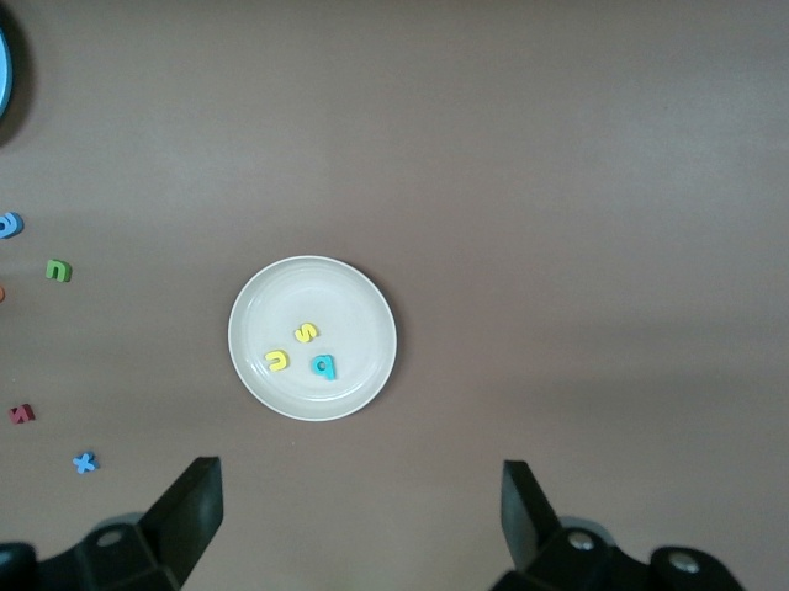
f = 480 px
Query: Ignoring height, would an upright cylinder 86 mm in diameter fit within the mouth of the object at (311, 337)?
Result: Yep
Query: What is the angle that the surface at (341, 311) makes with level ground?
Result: Around 2 deg
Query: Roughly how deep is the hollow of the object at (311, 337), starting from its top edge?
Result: Around 17 mm
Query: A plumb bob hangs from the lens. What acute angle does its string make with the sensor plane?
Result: Around 81 deg
